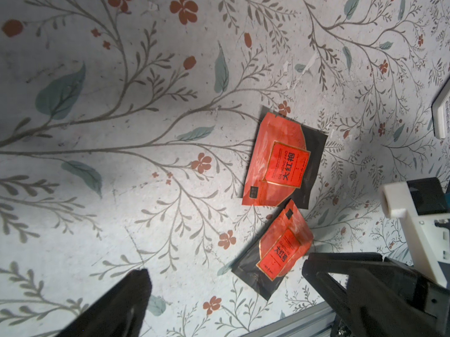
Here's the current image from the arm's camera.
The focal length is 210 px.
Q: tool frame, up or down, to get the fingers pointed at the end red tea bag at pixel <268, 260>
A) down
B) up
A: A
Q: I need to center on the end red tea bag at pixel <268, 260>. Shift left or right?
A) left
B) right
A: B
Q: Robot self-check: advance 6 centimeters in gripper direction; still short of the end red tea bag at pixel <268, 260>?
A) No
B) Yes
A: B
